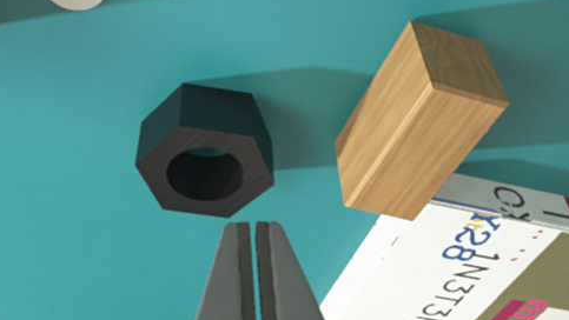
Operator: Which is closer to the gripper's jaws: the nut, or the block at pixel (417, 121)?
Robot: The block
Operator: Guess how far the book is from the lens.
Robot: Approximately 261mm
